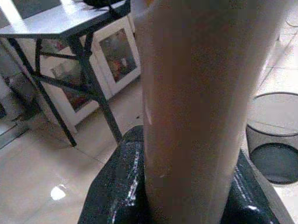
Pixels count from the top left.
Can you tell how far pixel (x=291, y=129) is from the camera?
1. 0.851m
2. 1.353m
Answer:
1
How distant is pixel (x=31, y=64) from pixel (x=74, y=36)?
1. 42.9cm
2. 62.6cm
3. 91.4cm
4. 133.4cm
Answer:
2
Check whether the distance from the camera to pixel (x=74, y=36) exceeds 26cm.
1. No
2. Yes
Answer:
2
